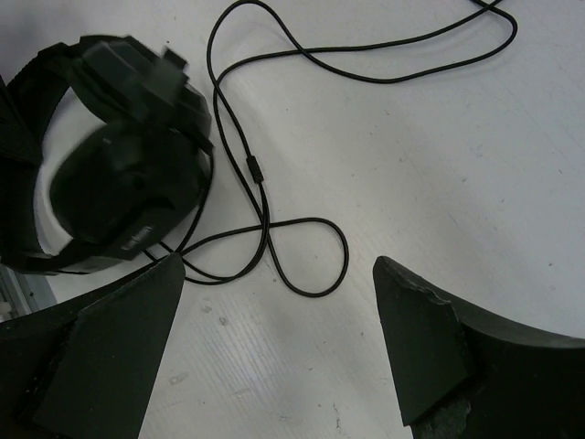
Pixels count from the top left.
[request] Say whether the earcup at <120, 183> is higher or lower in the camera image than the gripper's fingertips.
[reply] higher
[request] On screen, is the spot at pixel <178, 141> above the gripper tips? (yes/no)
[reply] yes
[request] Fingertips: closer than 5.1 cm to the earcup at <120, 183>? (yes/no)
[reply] no
